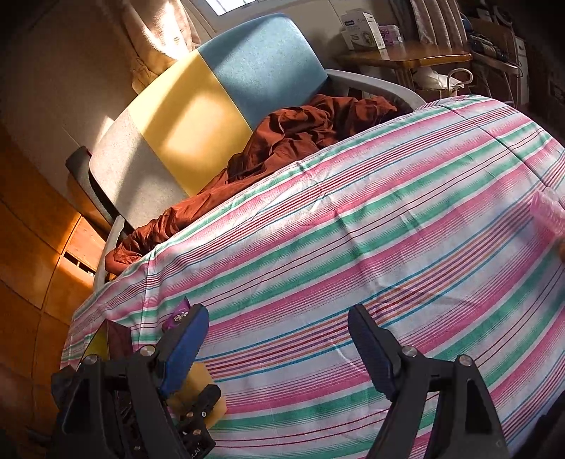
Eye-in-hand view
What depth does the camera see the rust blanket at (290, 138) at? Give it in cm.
46.3 centimeters
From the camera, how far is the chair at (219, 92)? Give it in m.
0.628 meters
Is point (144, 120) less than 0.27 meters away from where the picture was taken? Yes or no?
No
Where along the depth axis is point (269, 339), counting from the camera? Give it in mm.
205 millimeters
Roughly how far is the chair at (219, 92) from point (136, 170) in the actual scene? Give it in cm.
48.3 centimeters
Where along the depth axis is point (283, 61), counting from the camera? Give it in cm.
58.2 centimeters
